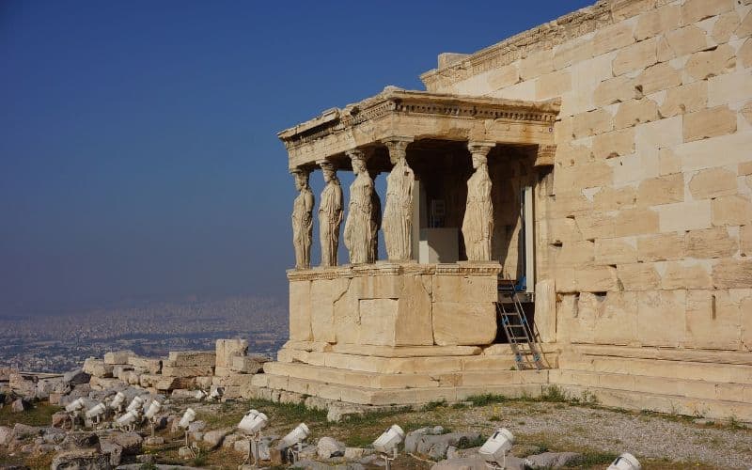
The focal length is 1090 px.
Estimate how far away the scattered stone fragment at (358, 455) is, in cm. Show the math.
Edge pixels: (343, 453), (374, 455)
Real span ≈ 35.2 cm
Span in the image = sqrt((374 - 343)^2 + (455 - 453)^2) = 31 px
Distance = focal length * real span / span in the image = 1090 * 35.2 / 31 = 1237.7 cm
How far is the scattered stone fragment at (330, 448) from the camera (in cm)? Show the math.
Edge pixels: (316, 448), (345, 448)
Real span ≈ 33.5 cm
Span in the image = 345 - 316 = 29 px
Distance = focal length * real span / span in the image = 1090 * 33.5 / 29 = 1259.1 cm
